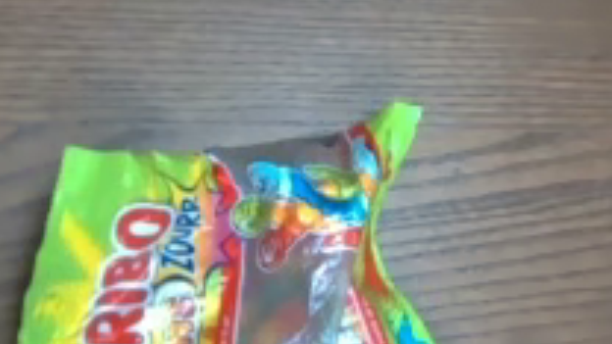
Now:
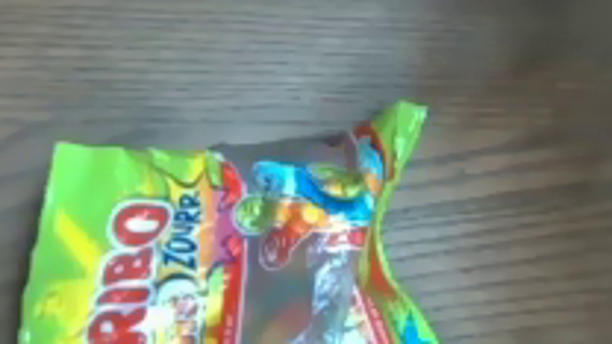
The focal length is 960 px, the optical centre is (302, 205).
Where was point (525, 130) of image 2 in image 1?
[519, 130]
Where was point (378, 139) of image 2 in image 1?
[373, 139]
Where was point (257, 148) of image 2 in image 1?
[252, 149]
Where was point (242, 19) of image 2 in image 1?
[237, 19]
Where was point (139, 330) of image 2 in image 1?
[137, 331]
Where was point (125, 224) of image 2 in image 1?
[128, 228]
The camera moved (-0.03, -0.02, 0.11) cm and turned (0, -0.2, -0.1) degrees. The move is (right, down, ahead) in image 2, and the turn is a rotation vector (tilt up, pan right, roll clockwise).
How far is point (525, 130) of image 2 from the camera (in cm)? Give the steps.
Same point in image 1: (519, 130)
Lens distortion: small
With the camera's turn undone = (519, 130) rotated by (0, 0.2, 0.1) degrees = (523, 130)
Parallax in x = 523 - 525 = -2 px, too small to triangulate
Estimated depth: about 44.4 cm
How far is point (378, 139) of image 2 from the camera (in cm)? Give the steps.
Same point in image 1: (373, 139)
Lens distortion: small
With the camera's turn undone = (373, 139) rotated by (0, 0.2, 0.1) degrees = (376, 139)
Parallax in x = 376 - 378 = -2 px, too small to triangulate
Estimated depth: about 39.2 cm
